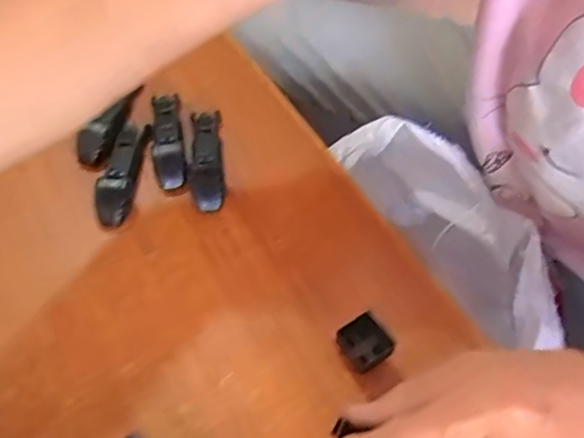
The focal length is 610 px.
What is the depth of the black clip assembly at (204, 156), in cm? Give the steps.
Opposite edges: (201, 112), (209, 213)
Actual size: about 5.9 cm
Size in pixels = sqrt((209 - 201)^2 + (213 - 112)^2) = 101 px
Distance from the camera = focal length * actual size / size in pixels = 610 * 5.9 / 101 = 35.6 cm
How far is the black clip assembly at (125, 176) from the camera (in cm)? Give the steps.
Opposite edges: (131, 122), (106, 229)
Actual size: about 6.3 cm
Size in pixels = sqrt((131 - 106)^2 + (229 - 122)^2) = 110 px
Distance from the camera = focal length * actual size / size in pixels = 610 * 6.3 / 110 = 34.9 cm
